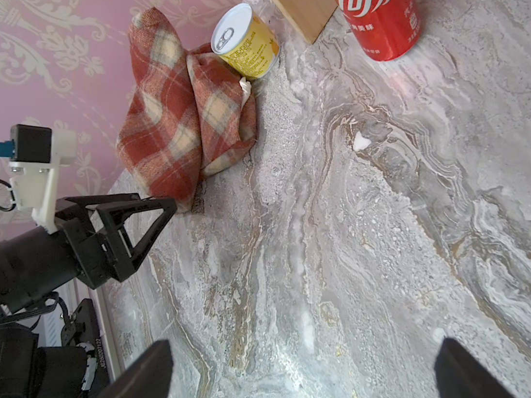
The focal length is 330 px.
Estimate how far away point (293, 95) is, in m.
0.426
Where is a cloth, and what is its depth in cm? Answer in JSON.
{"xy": [187, 134], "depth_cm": 45.1}
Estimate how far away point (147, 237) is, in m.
0.337
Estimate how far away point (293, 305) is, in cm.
31.9
